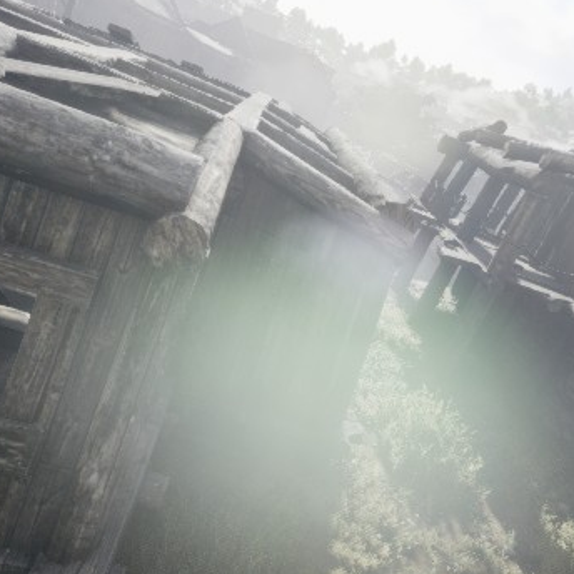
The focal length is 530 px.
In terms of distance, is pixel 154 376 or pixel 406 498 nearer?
pixel 154 376

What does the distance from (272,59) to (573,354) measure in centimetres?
5130

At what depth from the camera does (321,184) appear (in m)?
6.05

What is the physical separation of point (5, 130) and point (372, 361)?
826 centimetres

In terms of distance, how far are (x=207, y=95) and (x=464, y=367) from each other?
322 inches

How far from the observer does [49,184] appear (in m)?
3.69

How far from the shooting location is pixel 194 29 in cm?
4540

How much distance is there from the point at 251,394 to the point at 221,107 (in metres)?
4.08

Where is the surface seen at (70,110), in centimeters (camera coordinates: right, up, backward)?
(-140, 118, -365)

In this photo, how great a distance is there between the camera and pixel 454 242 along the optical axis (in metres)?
12.0

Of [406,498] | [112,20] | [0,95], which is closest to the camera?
[0,95]

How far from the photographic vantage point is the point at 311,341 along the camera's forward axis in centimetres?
661

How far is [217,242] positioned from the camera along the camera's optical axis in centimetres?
627

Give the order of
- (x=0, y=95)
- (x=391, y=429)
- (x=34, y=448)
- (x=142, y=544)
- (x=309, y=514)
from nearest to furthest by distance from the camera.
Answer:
(x=0, y=95), (x=34, y=448), (x=142, y=544), (x=309, y=514), (x=391, y=429)

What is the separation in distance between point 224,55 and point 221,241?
4570 cm

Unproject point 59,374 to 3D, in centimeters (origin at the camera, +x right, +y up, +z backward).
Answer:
(-150, -54, -413)

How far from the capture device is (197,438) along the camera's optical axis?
7.01 metres

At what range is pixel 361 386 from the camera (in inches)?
375

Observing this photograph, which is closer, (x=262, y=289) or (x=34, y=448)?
(x=34, y=448)

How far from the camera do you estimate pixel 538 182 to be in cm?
941

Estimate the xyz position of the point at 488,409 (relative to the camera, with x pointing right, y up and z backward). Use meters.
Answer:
(4.01, -2.38, -10.61)

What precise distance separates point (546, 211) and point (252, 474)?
10.3 m
